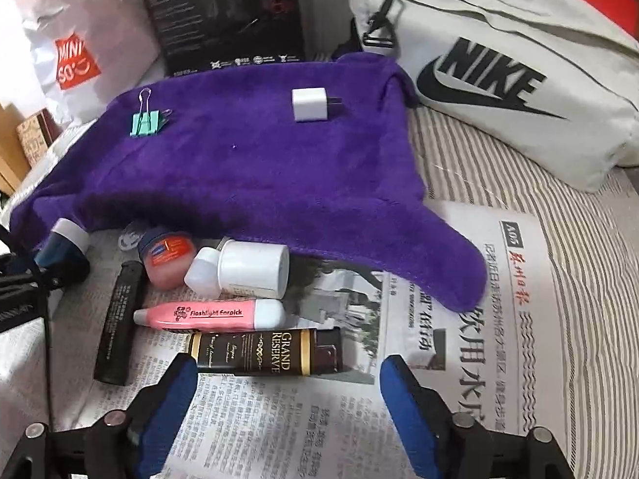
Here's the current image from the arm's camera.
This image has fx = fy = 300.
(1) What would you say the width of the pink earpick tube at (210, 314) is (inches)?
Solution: about 0.6in
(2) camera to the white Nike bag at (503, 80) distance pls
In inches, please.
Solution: about 6.2in
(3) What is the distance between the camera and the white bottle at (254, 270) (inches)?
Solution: about 5.7in
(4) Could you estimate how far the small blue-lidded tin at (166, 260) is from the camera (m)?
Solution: about 0.165m
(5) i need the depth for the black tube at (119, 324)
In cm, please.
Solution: about 15.5cm
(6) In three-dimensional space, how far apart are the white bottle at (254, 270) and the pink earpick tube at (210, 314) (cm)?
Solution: about 3.3cm
